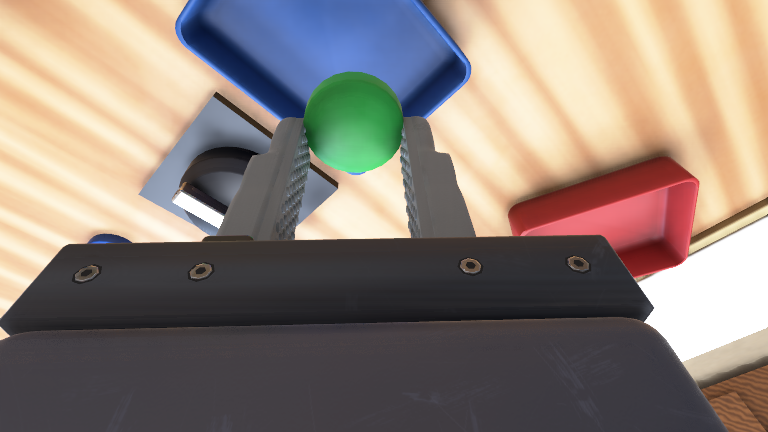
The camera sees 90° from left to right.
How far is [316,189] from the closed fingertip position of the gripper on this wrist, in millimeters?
138

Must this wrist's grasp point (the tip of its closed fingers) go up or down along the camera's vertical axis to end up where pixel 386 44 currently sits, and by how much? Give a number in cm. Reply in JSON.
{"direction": "up", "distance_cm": 7.2}

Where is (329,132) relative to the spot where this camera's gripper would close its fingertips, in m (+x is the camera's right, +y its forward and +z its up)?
(-0.009, -0.011, 0.000)

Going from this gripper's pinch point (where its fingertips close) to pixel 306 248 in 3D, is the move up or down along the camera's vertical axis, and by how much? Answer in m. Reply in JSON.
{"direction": "down", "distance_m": 0.038}

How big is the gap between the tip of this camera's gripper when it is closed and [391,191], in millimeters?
148

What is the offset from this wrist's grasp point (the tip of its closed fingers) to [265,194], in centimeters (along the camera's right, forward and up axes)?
(-2.2, -4.9, -2.6)

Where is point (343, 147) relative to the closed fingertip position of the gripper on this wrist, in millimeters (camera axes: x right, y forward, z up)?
(-4, -7, -5)

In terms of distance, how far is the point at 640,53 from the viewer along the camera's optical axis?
249 millimetres

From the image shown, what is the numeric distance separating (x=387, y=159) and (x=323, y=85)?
38mm

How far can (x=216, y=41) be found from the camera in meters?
0.221

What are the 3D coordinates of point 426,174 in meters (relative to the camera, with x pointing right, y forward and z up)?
(0.013, 0.120, 0.013)

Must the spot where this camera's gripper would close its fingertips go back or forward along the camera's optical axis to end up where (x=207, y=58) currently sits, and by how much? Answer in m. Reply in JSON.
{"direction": "forward", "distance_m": 0.043}

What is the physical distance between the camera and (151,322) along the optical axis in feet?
0.210

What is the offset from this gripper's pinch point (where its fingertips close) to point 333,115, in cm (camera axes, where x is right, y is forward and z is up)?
(-0.7, -1.6, 0.6)

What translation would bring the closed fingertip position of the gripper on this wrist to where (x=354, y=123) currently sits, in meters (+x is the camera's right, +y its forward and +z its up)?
(0.001, -0.013, 0.003)

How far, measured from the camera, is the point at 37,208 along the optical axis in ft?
0.975

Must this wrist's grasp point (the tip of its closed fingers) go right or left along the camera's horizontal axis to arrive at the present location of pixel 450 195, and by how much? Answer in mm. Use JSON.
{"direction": "right", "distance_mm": 31}

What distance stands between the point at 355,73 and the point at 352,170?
39mm

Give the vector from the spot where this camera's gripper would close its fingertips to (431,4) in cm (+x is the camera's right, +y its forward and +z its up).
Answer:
(4.0, 6.4, 9.1)

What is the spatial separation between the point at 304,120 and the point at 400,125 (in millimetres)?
37
